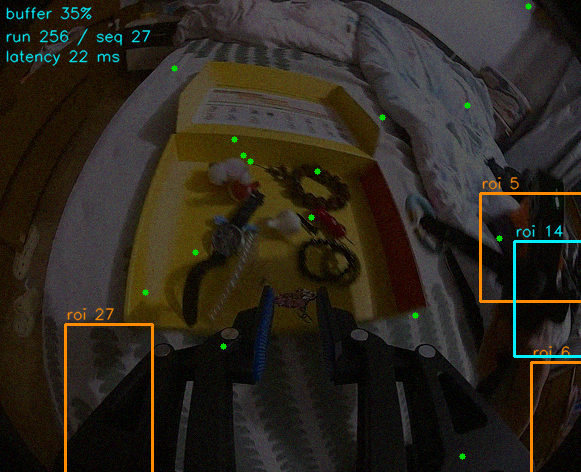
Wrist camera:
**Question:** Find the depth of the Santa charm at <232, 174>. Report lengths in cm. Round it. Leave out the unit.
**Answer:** 27

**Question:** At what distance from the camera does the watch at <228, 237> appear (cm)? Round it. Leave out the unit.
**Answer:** 25

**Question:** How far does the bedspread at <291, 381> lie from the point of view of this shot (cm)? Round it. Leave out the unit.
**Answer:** 22

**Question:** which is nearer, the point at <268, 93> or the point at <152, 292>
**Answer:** point at <152, 292>

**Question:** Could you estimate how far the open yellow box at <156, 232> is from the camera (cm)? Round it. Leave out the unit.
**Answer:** 24

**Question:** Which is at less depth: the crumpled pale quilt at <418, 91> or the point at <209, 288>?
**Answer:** point at <209, 288>

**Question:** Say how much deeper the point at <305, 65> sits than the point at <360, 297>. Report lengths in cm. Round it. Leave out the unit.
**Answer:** 28

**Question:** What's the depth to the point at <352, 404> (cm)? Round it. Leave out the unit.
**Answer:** 22

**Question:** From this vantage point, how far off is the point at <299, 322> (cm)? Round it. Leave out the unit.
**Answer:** 24

